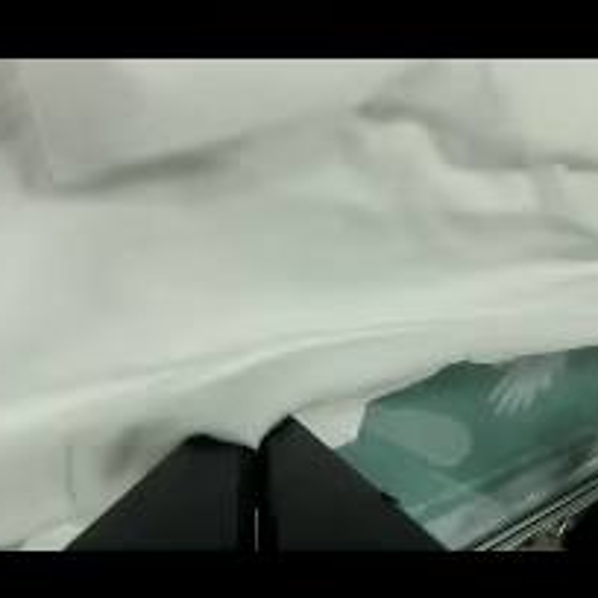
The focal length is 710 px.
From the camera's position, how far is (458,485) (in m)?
0.475

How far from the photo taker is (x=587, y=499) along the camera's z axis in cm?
65.7

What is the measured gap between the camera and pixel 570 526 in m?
0.639

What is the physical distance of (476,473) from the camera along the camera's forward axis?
1.598 ft

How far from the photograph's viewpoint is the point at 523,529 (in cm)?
58.9

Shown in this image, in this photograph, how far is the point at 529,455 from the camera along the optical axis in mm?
542

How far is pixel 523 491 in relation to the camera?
56.8 centimetres

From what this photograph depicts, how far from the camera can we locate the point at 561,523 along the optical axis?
2.052 feet
